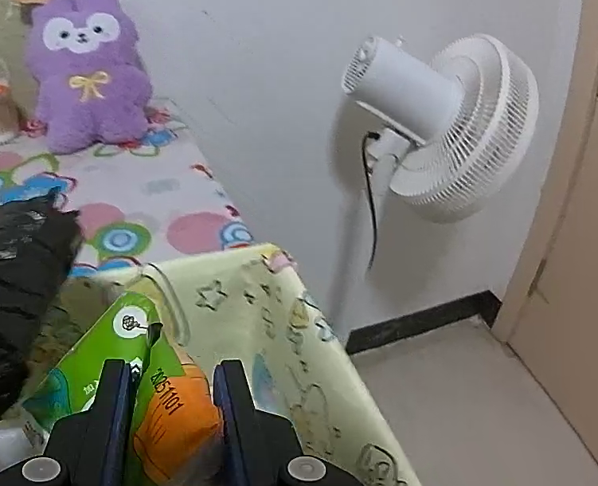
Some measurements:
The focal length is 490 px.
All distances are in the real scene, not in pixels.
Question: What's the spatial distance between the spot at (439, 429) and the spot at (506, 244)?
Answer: ~49.4 centimeters

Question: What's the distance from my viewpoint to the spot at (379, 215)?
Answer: I'd say 75.2 centimeters.

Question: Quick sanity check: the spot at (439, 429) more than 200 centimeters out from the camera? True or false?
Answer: false

